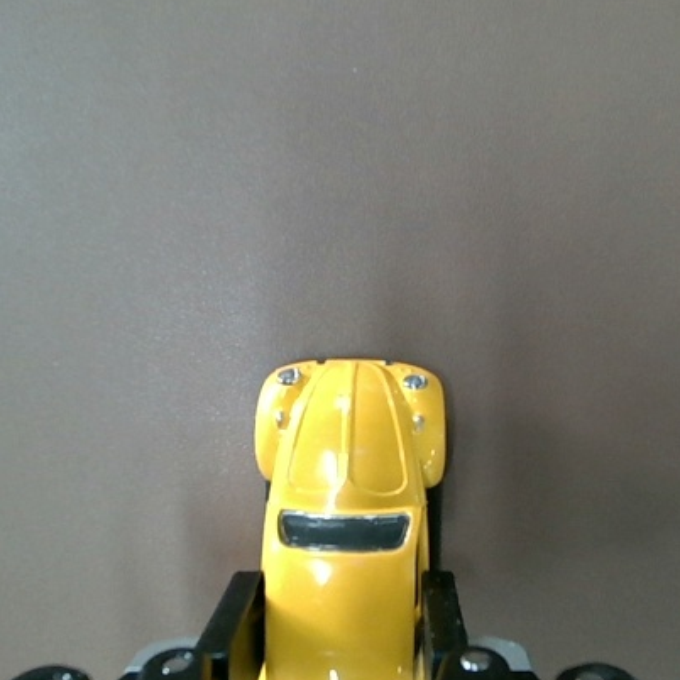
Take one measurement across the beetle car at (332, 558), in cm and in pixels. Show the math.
Actual size ≈ 3.8 cm
Endpoints: (263, 558), (428, 558)
Apparent size = 428 − 263 = 165 px
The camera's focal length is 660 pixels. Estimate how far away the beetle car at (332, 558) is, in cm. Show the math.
Distance = focal length × actual size ÷ apparent size = 660 × 3.8 ÷ 165 = 15.2 cm
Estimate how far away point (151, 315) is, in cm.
17.4
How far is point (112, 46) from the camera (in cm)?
17.2
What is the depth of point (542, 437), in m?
0.173
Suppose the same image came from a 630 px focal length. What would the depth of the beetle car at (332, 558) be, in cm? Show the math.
Distance = focal length × actual size ÷ apparent size = 630 × 3.8 ÷ 165 = 14.5 cm
